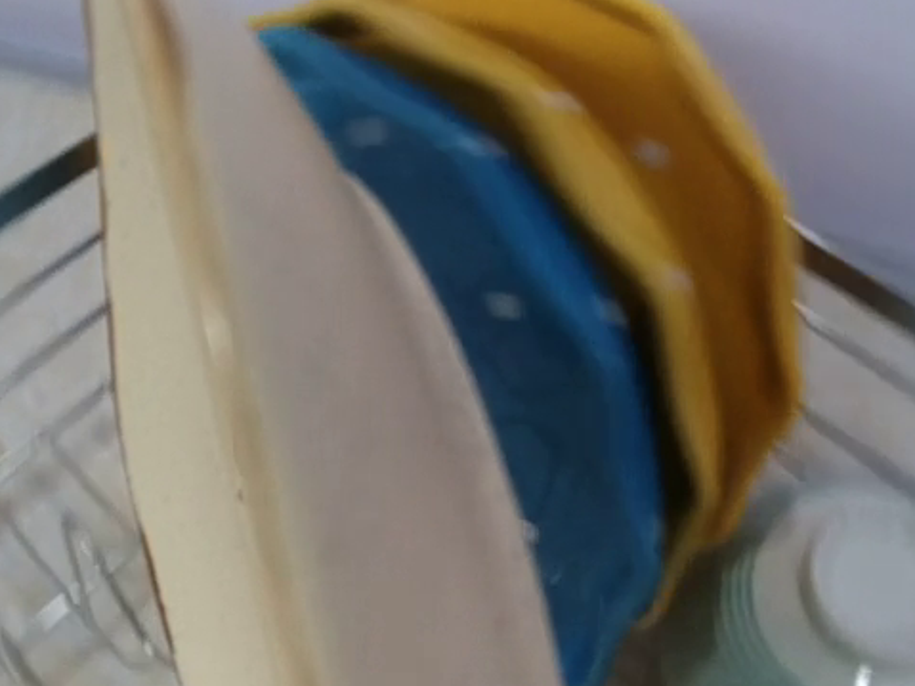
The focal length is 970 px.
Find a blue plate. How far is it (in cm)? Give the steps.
Location: (535, 318)
Edges: (391, 71), (644, 608)
Span in pixels = √((644 − 391)² + (608 − 71)²) = 594 px
Actual span ≈ 12.9 cm
Depth = focal length × actual span ÷ span in pixels = 970 × 12.9 ÷ 594 = 21.1 cm
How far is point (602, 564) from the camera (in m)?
0.218
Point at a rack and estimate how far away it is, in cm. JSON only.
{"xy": [21, 568], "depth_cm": 33.2}
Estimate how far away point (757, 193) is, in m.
0.217
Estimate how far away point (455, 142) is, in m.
0.185
